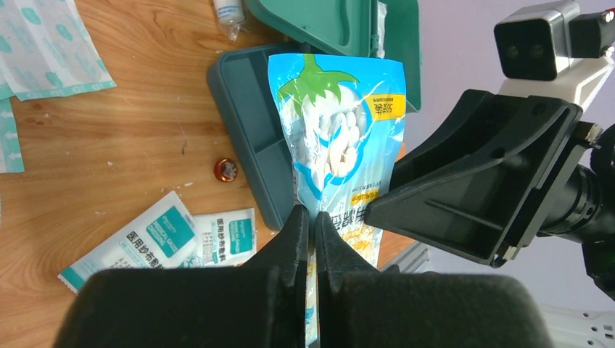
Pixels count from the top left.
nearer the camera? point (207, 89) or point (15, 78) Point (15, 78) is closest.
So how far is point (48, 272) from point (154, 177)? Roughly 0.100 m in a straight line.
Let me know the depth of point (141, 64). 0.275 m or so.
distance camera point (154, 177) Somewhere near 0.276 m.
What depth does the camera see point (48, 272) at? 0.213 m, roughly.
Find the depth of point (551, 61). 0.190 m, roughly.
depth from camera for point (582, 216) Maybe 0.208 m.
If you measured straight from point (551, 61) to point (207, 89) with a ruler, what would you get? That's roughly 0.292 m.
